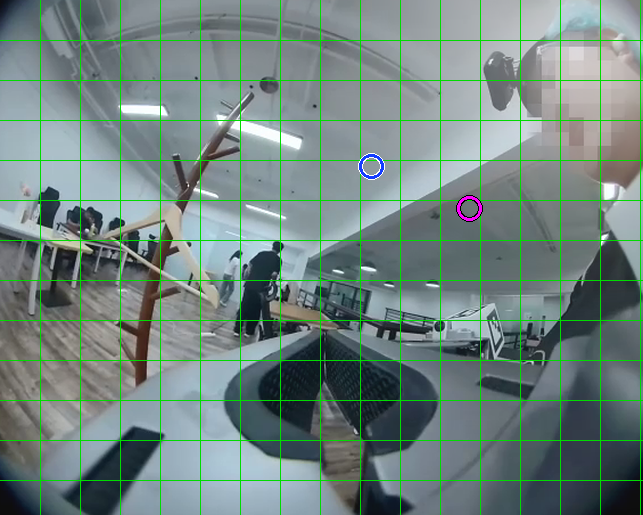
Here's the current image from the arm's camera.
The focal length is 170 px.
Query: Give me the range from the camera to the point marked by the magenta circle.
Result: About 2.59 meters.
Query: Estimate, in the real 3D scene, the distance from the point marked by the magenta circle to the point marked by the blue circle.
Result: Close to 2.05 meters.
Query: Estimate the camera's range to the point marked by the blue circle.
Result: Its depth is about 2.80 meters.
